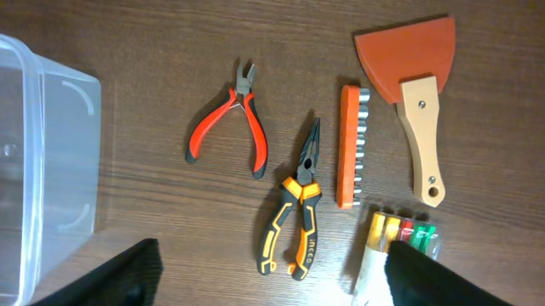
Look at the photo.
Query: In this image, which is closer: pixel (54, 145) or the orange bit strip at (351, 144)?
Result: pixel (54, 145)
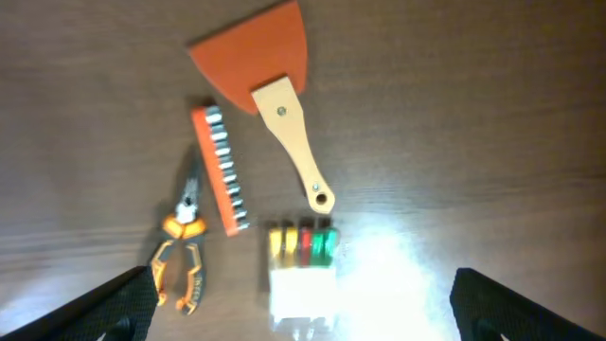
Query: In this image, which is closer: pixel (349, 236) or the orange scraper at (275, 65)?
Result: orange scraper at (275, 65)
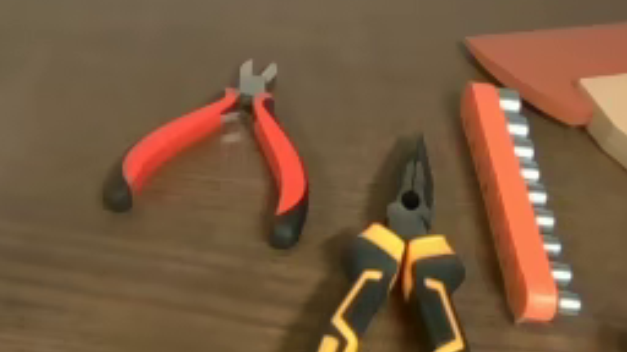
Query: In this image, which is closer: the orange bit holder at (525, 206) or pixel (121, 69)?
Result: orange bit holder at (525, 206)
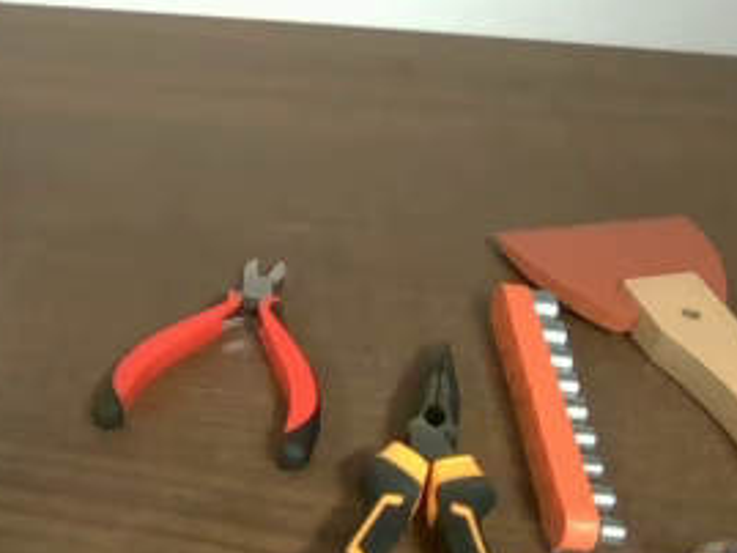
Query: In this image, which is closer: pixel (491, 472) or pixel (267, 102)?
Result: pixel (491, 472)
